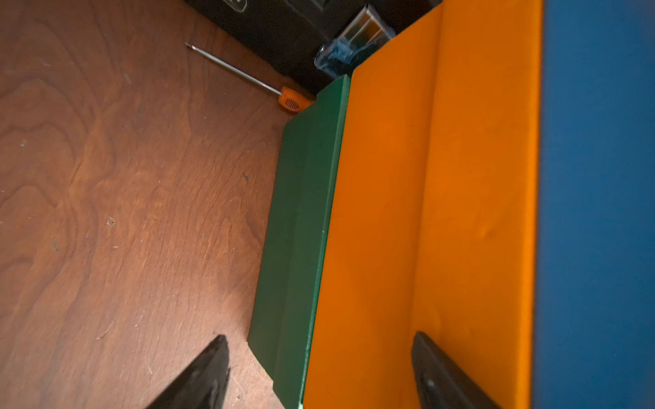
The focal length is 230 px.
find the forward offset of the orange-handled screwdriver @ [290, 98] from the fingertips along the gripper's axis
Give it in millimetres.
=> 235 mm in the pointing direction.
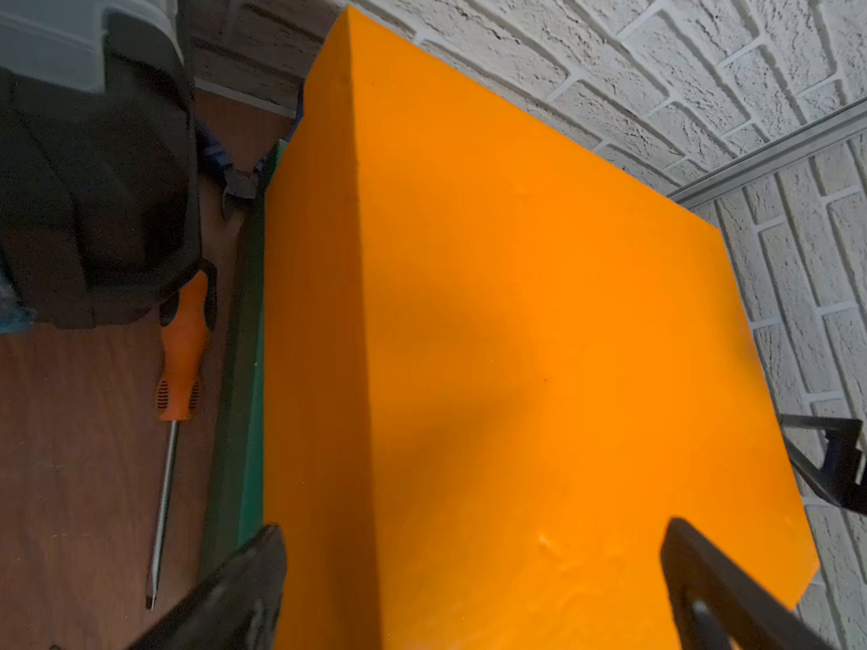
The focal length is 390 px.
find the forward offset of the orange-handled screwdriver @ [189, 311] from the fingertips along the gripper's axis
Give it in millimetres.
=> 162 mm in the pointing direction.
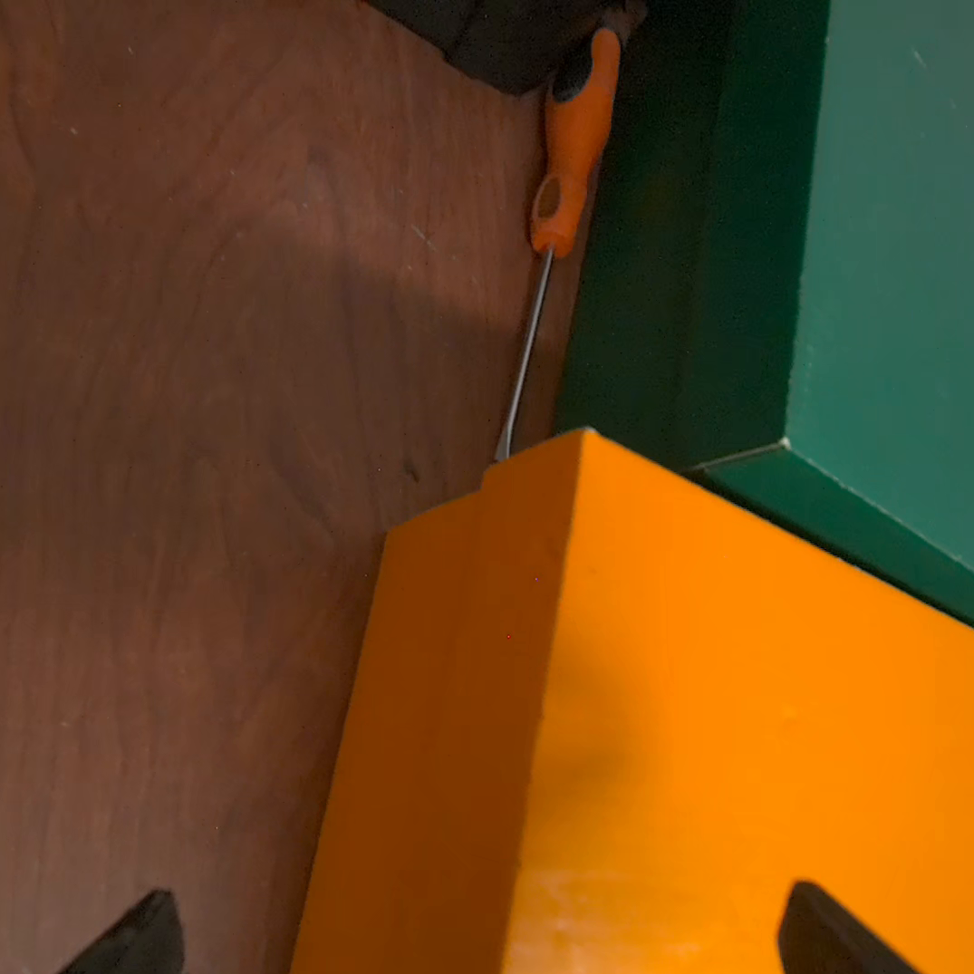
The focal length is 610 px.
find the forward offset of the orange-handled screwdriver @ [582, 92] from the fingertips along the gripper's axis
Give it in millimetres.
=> 251 mm in the pointing direction.
